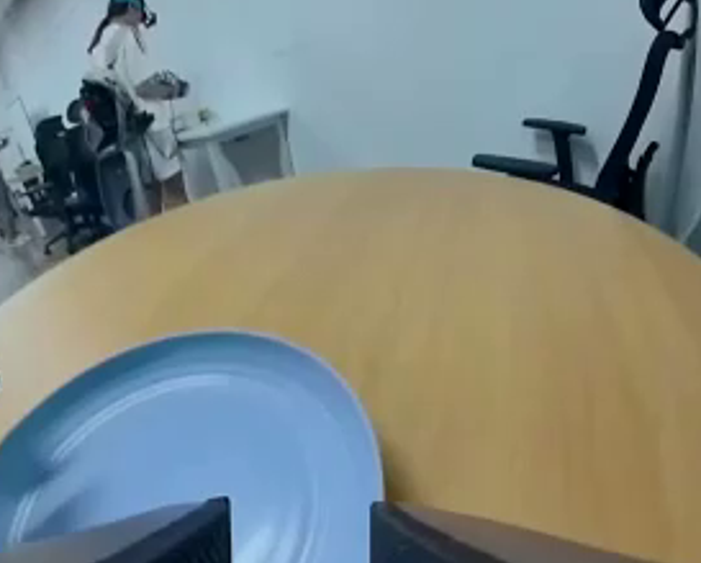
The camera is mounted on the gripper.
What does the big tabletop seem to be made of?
It seems to be made of light wood, or something with a wood-look finish.
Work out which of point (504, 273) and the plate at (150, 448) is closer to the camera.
The plate at (150, 448)
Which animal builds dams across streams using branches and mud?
Beavers build dams across streams using branches and mud.
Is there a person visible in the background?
Yes, a person is standing in the background on the left.
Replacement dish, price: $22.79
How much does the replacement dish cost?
$22.79
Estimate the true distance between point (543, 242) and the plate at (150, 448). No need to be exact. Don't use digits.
Forty-five centimetres
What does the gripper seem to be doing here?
It seems to be reaching towards a blue plate, perhaps to pick it up or having just put it down.
